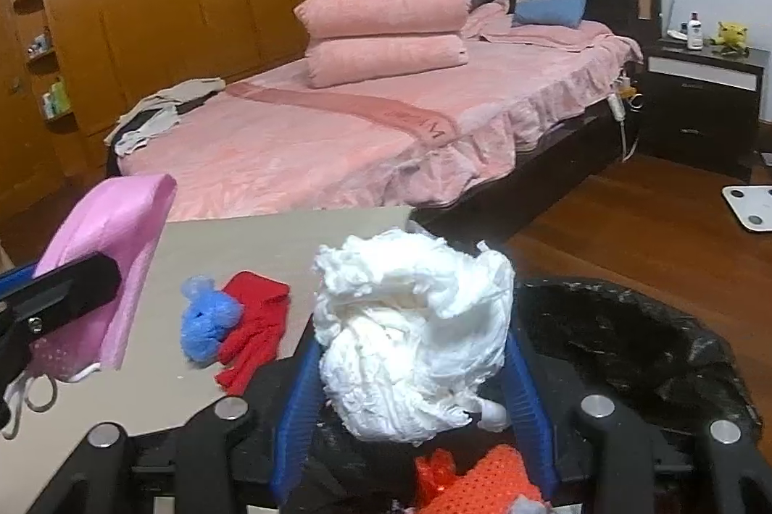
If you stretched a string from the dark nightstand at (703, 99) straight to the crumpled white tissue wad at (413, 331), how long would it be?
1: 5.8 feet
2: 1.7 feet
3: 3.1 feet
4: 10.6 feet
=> 1
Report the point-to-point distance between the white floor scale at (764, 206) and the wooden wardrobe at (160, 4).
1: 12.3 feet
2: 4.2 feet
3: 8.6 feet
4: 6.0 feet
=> 1
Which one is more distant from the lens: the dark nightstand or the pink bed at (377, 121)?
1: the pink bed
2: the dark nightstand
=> 2
